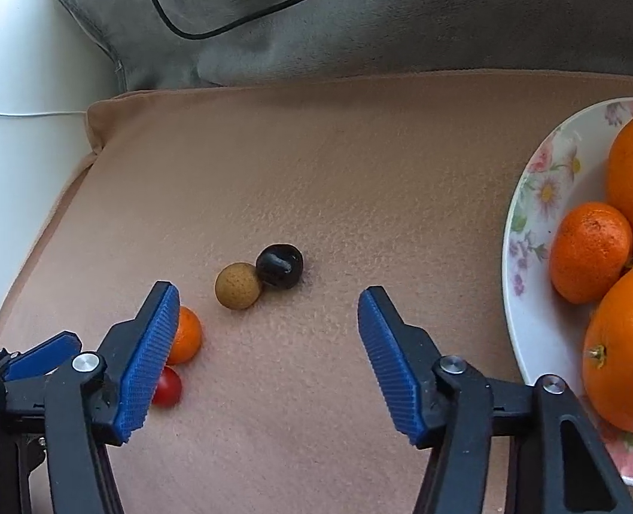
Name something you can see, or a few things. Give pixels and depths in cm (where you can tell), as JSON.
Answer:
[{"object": "longan", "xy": [238, 285], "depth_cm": 19.5}, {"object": "mandarin", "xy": [591, 251]}, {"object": "flowered plate", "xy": [523, 232], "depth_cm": 14.0}]

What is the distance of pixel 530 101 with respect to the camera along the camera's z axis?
179mm

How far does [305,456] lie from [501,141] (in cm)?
19.4

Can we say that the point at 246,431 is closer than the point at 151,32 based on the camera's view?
Yes

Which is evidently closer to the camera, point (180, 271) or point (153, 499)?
point (153, 499)

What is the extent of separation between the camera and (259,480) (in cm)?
15.7

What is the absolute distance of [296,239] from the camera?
21.7 cm

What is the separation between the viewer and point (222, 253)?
0.234 metres

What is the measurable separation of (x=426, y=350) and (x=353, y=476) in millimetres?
97

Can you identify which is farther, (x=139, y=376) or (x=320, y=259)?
(x=320, y=259)

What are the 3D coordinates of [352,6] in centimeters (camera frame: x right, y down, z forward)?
(2.5, -14.1, 17.5)

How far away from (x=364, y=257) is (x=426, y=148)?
7.5 centimetres

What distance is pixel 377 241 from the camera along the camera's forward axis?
0.639 ft

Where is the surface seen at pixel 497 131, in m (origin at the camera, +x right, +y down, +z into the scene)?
(0.108, -0.067, 0.188)

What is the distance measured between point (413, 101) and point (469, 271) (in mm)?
118

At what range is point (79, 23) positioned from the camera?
0.281 m

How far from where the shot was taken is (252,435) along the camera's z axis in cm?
17.2

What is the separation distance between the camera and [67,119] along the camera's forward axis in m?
0.329
